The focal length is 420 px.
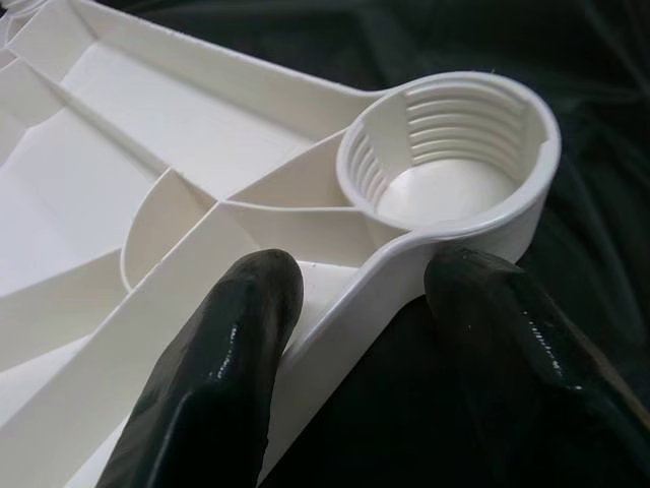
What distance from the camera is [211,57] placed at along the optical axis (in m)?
0.181

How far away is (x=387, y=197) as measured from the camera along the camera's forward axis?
13.7 centimetres

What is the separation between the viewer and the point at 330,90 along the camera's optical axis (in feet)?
0.445

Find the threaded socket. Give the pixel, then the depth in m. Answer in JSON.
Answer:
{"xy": [447, 162], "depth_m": 0.142}

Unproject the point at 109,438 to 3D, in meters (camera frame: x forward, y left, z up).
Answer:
(0.124, 0.067, -0.059)

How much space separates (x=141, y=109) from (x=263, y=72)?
0.336ft

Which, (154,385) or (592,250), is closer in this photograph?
(154,385)

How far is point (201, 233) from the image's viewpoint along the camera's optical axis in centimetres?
12.6

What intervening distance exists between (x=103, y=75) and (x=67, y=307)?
7.17 inches

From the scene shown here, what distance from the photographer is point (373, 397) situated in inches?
3.90

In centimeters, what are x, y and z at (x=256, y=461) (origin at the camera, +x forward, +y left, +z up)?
(6.4, 1.2, -3.4)

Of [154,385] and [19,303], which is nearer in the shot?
[154,385]

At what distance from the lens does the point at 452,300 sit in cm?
8.1

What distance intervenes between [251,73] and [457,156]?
8.9 centimetres

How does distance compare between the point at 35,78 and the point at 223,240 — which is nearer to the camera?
the point at 223,240

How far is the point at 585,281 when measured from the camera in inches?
4.09

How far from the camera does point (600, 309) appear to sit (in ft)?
0.326

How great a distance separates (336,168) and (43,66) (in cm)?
24.2
